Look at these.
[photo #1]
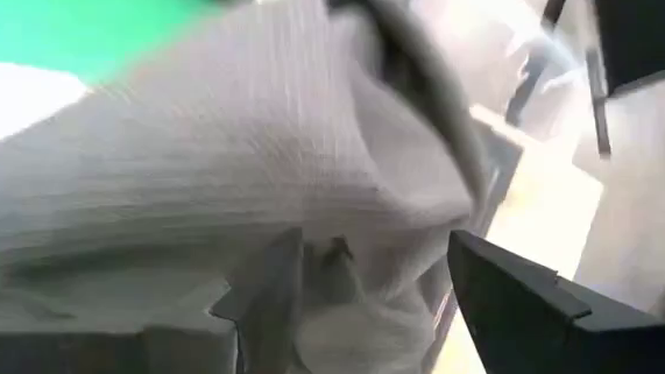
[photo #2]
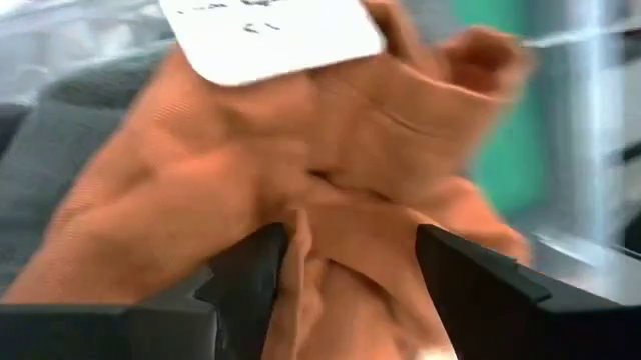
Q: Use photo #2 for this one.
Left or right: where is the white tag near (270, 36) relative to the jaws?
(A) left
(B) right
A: A
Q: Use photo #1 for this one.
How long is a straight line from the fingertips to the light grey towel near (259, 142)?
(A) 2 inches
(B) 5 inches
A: A
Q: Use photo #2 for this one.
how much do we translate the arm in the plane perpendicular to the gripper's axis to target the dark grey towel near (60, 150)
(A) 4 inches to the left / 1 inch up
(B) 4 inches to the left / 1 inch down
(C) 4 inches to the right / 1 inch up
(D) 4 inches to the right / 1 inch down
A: A
